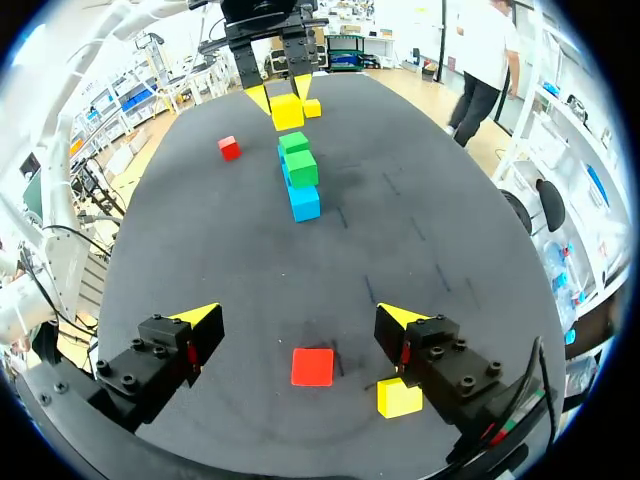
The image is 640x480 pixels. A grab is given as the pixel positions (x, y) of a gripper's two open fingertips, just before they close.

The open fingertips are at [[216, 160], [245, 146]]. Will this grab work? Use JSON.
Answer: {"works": true}

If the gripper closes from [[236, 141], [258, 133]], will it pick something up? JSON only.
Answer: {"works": false, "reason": "misses"}

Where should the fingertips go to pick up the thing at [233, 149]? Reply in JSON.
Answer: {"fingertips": [[217, 157], [244, 146]]}

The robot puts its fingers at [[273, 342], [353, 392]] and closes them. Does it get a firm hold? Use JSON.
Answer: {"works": true}

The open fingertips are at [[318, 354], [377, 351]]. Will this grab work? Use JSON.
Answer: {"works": false, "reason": "finger_hits_object"}

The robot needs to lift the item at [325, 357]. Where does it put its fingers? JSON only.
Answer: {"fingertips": [[285, 365], [344, 365]]}

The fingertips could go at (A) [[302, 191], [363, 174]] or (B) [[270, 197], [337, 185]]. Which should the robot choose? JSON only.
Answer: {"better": "B", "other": "finger_hits_object"}

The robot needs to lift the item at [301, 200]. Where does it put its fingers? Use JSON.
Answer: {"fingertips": [[277, 196], [328, 179]]}

